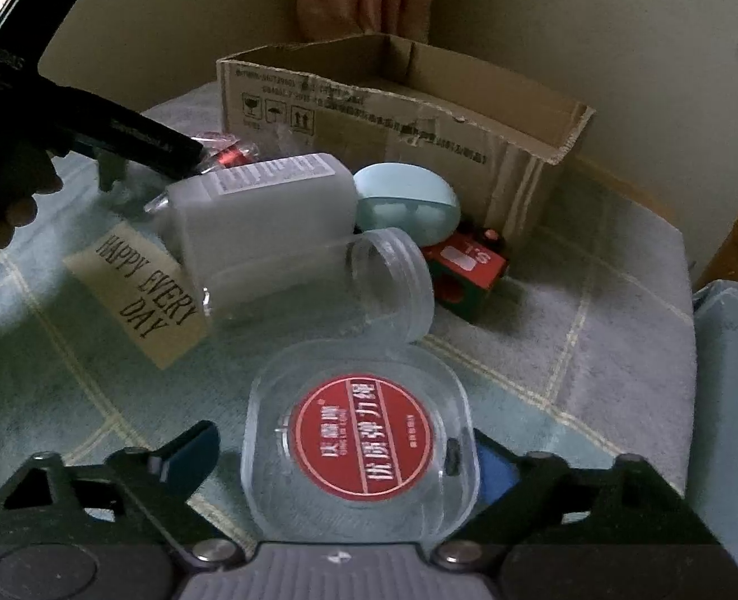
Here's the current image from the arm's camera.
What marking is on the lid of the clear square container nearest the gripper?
It has a round red label with white Chinese writing.
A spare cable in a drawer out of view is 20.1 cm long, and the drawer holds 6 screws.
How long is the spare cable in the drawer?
The spare cable is 20.1 cm long.
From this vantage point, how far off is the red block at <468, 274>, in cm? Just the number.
20.3
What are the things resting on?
A blue-grey cloth with pale yellow lines
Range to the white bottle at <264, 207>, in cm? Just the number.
17.0
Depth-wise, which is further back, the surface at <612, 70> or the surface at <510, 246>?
surface at <612, 70>
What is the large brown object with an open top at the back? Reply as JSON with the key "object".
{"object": "cardboard box"}
